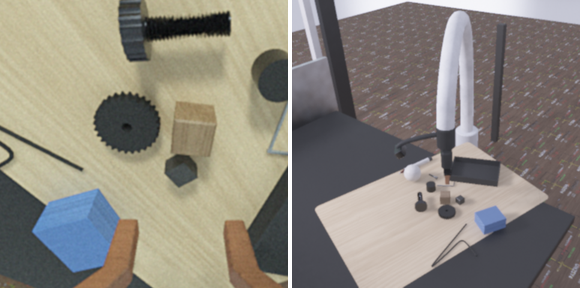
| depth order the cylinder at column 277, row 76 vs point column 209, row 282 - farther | point column 209, row 282 |
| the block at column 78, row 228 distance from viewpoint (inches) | 10.2 |
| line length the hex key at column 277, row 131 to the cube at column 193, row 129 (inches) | 3.1 |
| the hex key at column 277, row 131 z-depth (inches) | 8.3 |
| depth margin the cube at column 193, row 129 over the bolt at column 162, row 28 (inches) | 1.3 |
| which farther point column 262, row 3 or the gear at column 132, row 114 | gear at column 132, row 114 |
